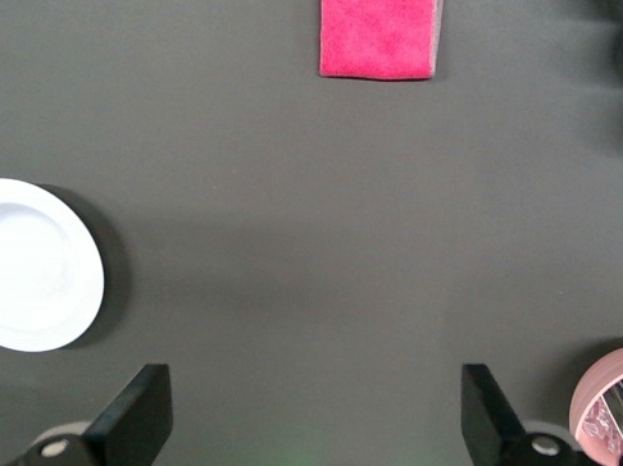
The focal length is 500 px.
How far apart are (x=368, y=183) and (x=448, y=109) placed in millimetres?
117

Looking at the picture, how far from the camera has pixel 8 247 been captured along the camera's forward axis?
0.636 meters

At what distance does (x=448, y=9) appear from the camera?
488mm

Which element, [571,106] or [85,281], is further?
[85,281]

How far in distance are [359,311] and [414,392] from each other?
0.124m

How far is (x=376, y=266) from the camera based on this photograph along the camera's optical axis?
0.575 m

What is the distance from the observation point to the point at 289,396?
63.7 cm

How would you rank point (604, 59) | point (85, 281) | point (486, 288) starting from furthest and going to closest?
1. point (85, 281)
2. point (486, 288)
3. point (604, 59)

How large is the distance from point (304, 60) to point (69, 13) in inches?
10.59

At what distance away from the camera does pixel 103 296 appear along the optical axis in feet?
2.103

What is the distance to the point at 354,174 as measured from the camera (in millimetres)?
550

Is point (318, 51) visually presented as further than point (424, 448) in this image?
No

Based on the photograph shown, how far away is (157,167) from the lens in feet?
1.917

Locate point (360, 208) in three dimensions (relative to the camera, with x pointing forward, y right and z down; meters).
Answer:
(0.559, 0.056, -0.029)

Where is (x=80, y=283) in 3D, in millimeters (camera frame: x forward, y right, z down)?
(616, -278, 60)

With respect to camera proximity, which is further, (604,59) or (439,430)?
(439,430)

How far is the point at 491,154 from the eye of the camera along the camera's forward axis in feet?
1.709

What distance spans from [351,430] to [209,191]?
0.347m

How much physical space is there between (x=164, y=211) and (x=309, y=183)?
17.8 centimetres

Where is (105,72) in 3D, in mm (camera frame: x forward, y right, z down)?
(563, -232, -182)

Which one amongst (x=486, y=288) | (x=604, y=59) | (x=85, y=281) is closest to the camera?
(x=604, y=59)

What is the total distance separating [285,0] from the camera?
1.674 feet

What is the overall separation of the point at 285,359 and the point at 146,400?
0.498m
